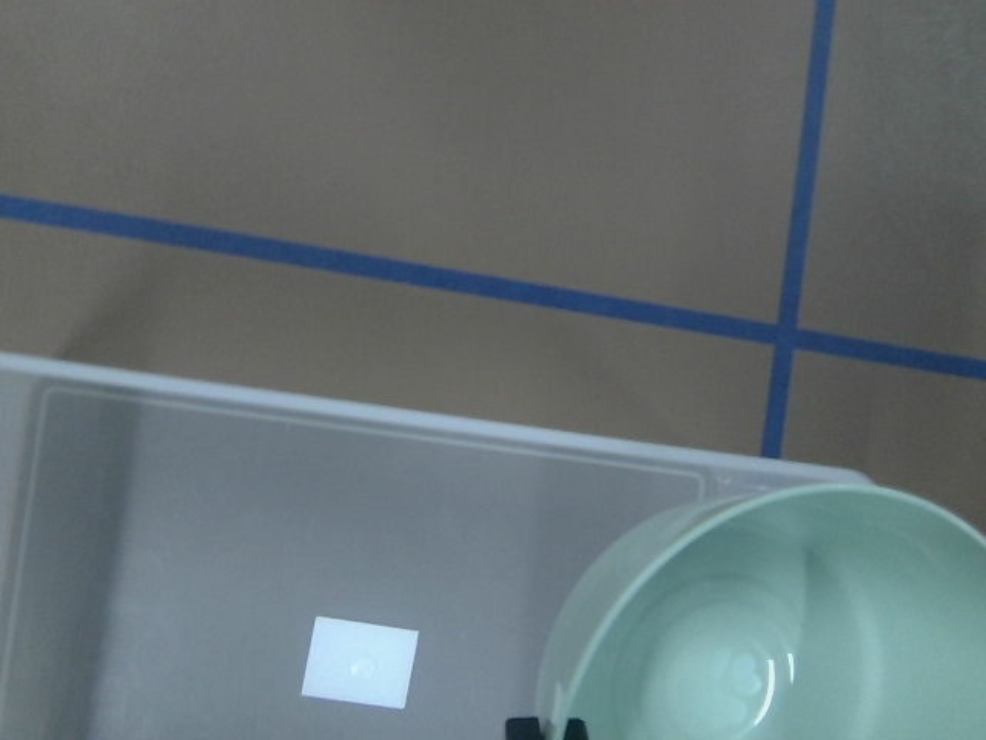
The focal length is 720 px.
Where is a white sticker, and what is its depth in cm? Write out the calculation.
Location: (358, 665)
Opposite edges: (306, 655), (411, 671)
Span in the image = sqrt((411 - 306)^2 + (671 - 655)^2) = 106 px
Actual span ≈ 4.6 cm
Depth = focal length * actual span / span in the image = 720 * 4.6 / 106 = 31.2 cm
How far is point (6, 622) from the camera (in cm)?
29.3
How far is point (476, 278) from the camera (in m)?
0.322
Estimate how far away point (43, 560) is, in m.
0.296
